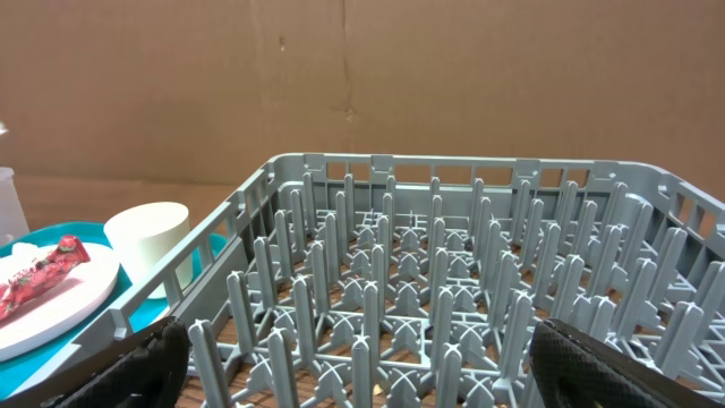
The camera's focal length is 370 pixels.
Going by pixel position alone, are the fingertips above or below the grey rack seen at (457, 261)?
below
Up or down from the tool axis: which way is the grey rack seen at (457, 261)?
down
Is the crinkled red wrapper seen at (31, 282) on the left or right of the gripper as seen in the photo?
left
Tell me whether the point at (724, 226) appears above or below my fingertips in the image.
above
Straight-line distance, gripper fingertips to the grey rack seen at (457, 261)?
33.0 centimetres
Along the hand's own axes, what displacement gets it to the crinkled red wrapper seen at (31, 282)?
left 32.0 centimetres, down 14.6 centimetres, forward 21.5 centimetres
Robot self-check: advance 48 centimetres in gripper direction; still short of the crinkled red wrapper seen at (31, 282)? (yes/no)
no
